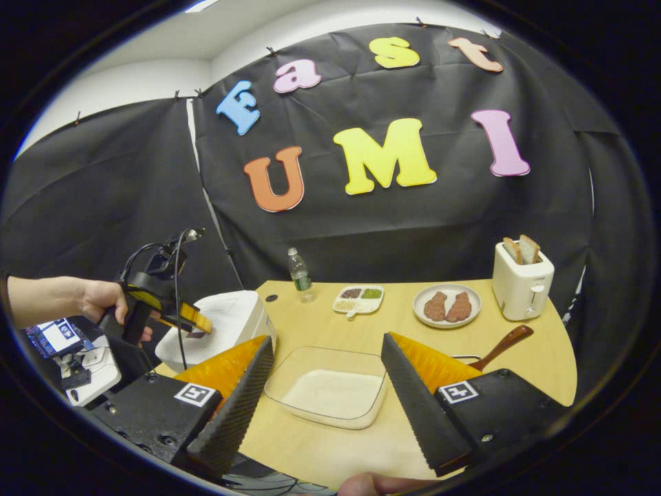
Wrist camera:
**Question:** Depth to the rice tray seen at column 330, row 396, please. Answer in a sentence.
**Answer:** From the viewpoint of this photo, the rice tray seen at column 330, row 396 is 348 mm away.

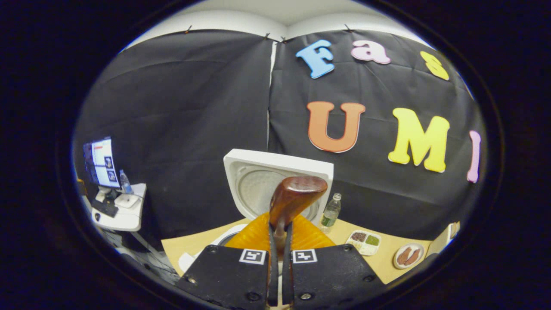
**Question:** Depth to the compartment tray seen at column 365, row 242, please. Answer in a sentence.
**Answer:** From the viewpoint of this photo, the compartment tray seen at column 365, row 242 is 378 mm away.

